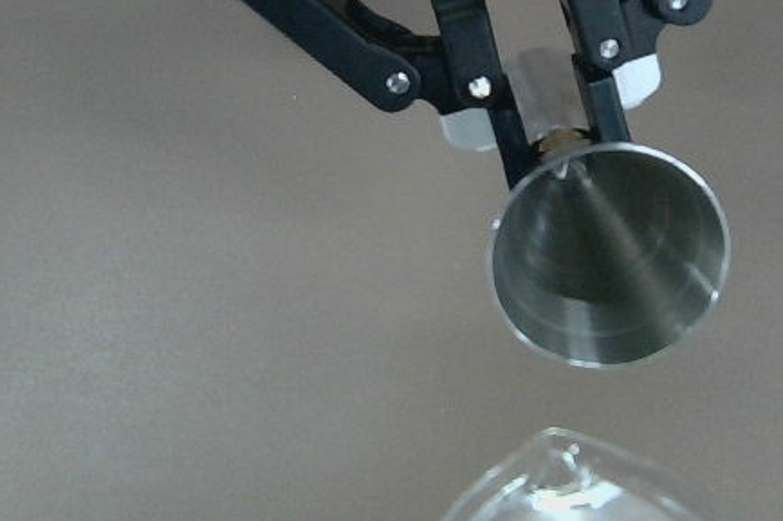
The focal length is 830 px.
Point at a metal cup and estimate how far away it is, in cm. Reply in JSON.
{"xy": [612, 240], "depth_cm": 19.9}
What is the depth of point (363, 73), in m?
0.198
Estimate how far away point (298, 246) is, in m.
0.380
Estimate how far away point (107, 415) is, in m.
0.393
